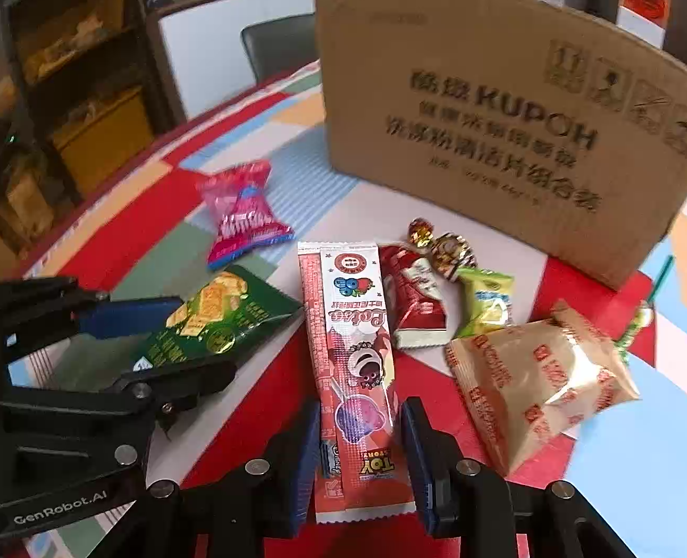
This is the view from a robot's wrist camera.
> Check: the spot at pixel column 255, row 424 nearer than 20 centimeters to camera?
Yep
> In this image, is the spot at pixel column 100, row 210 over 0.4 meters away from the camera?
Nope
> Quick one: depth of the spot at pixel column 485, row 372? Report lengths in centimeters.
Around 12.6 centimeters
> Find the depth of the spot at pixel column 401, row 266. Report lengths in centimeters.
Around 16.0 centimeters
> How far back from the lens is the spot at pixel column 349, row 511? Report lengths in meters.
Around 0.093 meters
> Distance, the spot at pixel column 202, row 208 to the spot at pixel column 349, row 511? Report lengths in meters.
Around 0.237 meters
